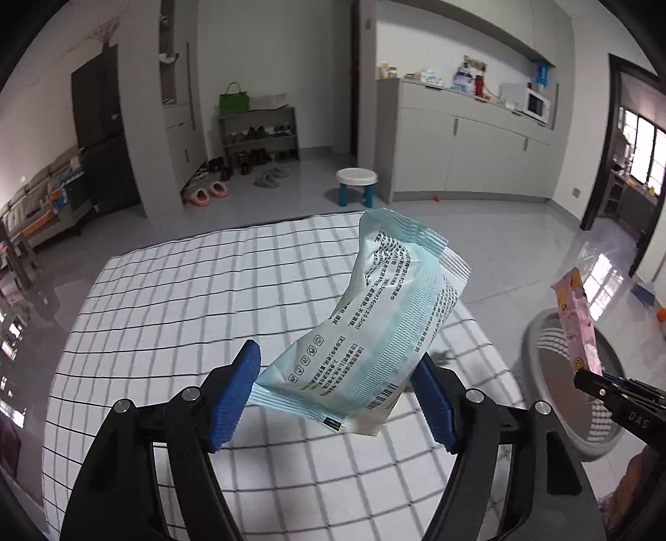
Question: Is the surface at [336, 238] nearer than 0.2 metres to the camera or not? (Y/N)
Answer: N

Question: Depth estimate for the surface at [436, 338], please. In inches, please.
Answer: Roughly 11.9 inches

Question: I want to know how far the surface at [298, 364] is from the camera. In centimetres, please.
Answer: Roughly 9.9 centimetres

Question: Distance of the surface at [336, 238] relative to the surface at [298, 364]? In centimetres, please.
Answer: Roughly 39.3 centimetres

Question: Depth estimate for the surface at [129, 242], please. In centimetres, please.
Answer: Roughly 138.4 centimetres

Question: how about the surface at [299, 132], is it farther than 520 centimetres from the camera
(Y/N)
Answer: N

